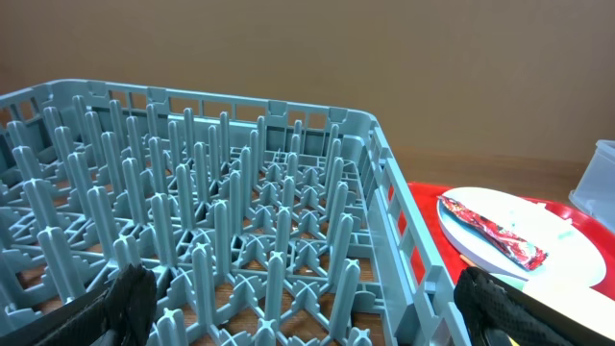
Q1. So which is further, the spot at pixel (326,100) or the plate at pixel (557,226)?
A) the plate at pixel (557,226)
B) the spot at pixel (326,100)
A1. B

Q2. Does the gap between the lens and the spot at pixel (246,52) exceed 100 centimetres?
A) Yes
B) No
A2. B

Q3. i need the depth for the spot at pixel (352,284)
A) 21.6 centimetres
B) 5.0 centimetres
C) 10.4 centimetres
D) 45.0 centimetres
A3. A

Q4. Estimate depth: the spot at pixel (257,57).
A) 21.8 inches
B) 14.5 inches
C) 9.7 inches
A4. A

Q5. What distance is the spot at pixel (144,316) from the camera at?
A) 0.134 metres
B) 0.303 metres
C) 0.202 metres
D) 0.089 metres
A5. D

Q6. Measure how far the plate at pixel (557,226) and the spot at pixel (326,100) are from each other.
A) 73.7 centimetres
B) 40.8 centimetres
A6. B

